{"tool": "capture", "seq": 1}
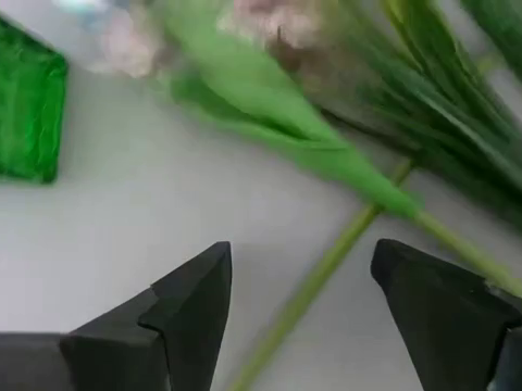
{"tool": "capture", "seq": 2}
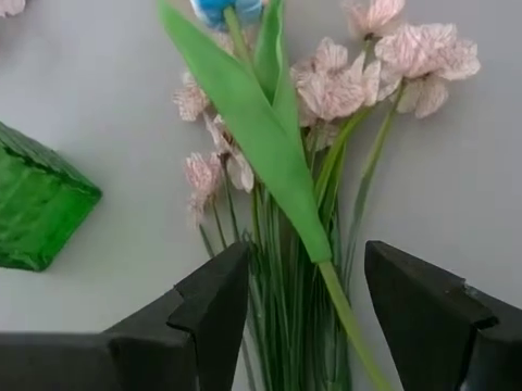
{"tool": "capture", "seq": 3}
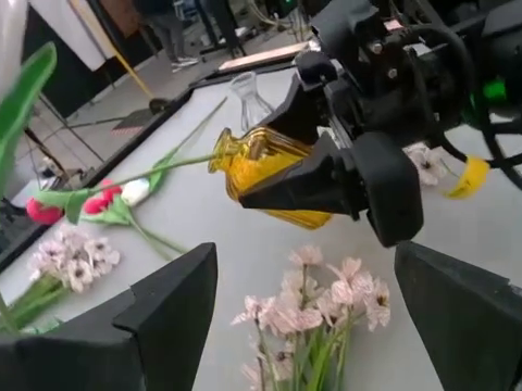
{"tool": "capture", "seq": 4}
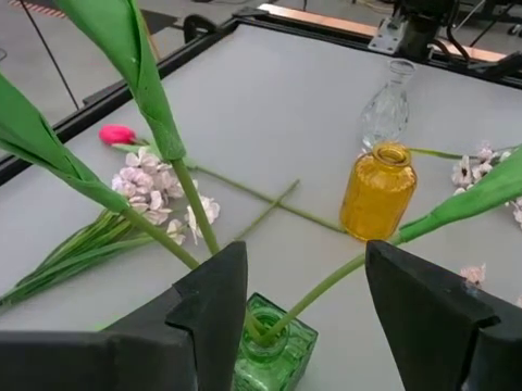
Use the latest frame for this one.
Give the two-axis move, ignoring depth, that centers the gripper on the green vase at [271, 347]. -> The horizontal and vertical correction to target the green vase at [271, 347] is 10 mm to the left and 99 mm down.
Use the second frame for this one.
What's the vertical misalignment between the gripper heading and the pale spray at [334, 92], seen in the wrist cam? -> In the gripper frame, the vertical correction needed to align with the pale spray at [334, 92] is 47 mm up.
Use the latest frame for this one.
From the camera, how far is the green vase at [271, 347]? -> Seen from the camera, the green vase at [271, 347] lies at a depth of 210 mm.
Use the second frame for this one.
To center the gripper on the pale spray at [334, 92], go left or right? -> Horizontally, the pale spray at [334, 92] is offset from the gripper to the right.
